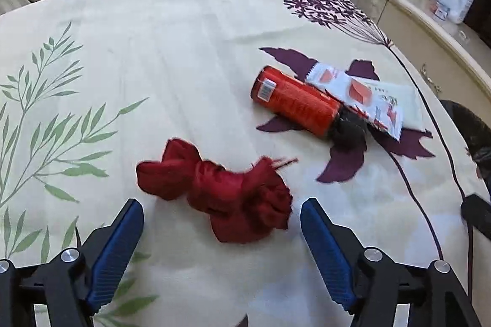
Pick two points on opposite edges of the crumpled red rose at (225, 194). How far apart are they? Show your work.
Real span ≈ 6.6 cm
Endpoints: (138, 179), (291, 206)
Span in the image = √((291 − 138)² + (206 − 179)²) = 155 px
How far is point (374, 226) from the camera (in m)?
0.119
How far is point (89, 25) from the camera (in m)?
0.211
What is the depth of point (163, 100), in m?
0.160
